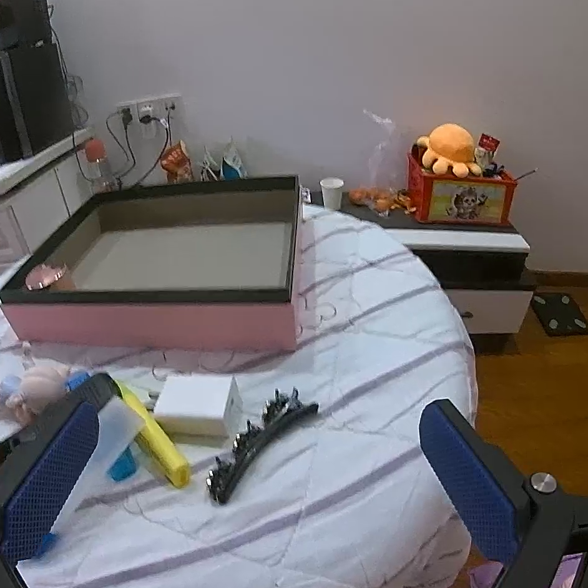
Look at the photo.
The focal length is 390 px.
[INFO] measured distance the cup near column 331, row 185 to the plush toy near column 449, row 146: 15.5 inches
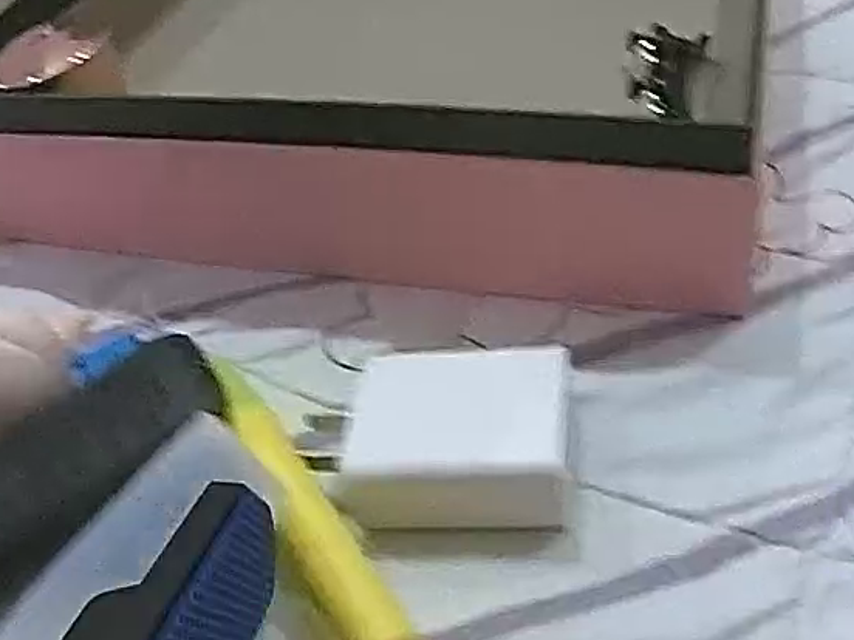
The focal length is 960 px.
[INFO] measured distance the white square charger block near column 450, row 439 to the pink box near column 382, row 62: 7.9 inches
